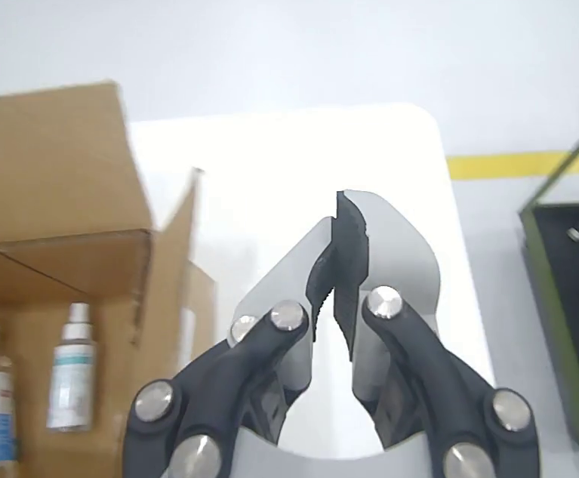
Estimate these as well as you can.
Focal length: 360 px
Prompt: distance from camera to the spot at pixel (142, 439)? [centimeters]
Response: 7.2 cm.

Prompt: I'd like the distance from the camera to the spot at pixel (434, 204). [centimeters]
Response: 49.4 cm.

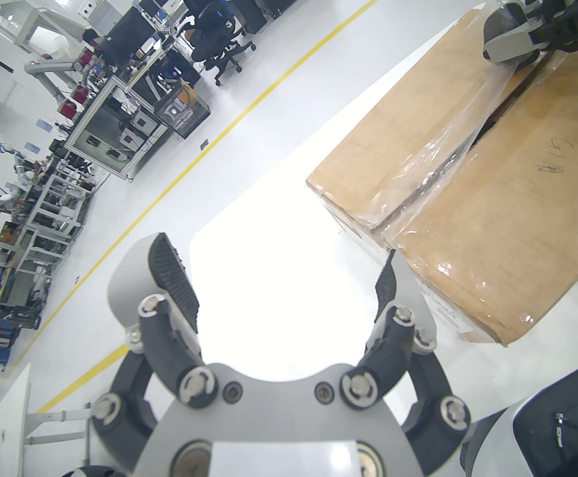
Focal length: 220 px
Prompt: distance from camera to the spot at pixel (116, 229)? [centimeters]
Response: 288.5 cm.

Prompt: I'd like the distance from the camera to the spot at pixel (202, 12). [centimeters]
Response: 229.1 cm.

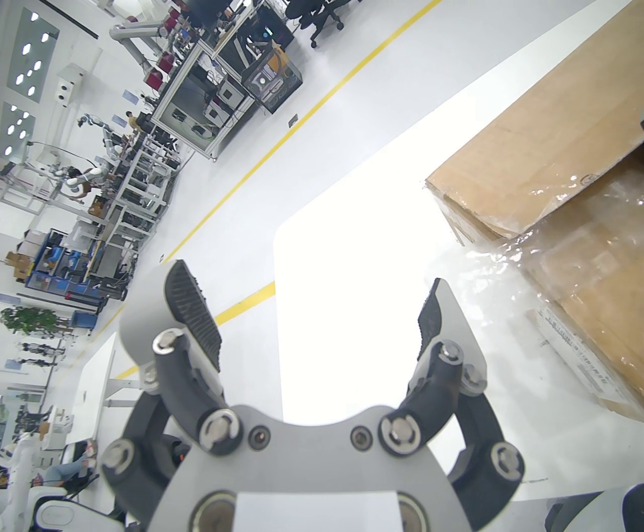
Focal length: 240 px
Prompt: distance from camera to the spot at pixel (97, 331)? [centimeters]
Response: 474.2 cm.

Prompt: I'd like the distance from the camera to the spot at pixel (171, 377). [centimeters]
Response: 6.5 cm.

